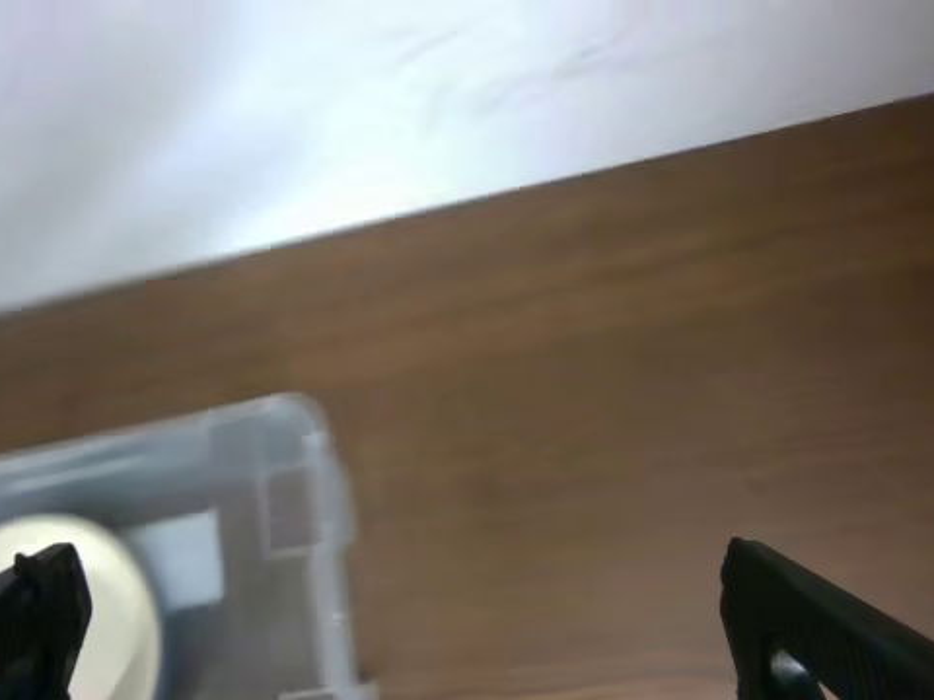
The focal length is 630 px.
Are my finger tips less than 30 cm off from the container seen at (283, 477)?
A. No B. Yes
A.
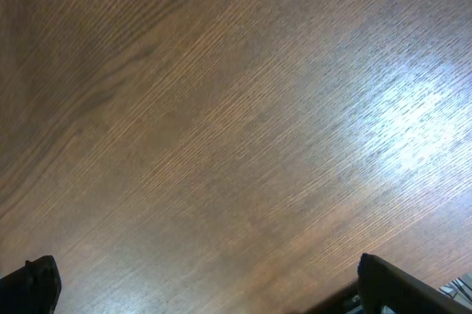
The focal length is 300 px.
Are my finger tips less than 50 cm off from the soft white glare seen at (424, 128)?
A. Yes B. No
A.
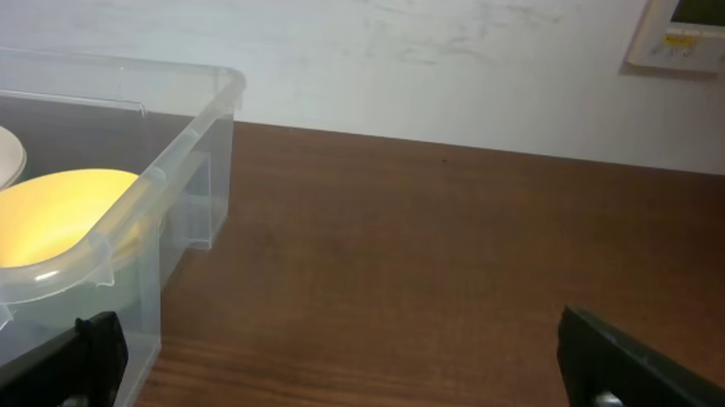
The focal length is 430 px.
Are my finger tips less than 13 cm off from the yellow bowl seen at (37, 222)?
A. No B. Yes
A.
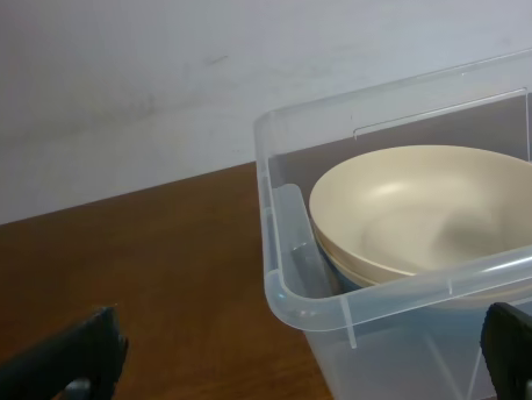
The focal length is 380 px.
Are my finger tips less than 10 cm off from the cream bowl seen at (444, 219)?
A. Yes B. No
B.
